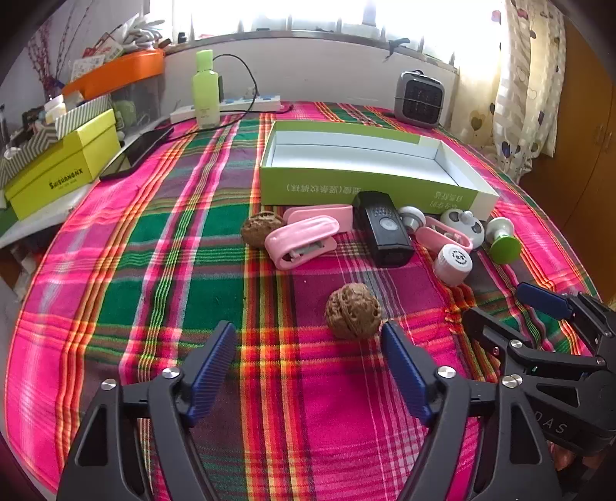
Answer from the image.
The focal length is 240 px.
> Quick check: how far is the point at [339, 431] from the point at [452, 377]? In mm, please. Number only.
58
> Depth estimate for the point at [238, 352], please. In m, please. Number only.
0.115
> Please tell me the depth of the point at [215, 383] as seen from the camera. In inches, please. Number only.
3.2
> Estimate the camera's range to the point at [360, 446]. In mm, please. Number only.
84
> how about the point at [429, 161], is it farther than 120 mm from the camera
Yes
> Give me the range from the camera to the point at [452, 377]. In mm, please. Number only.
64
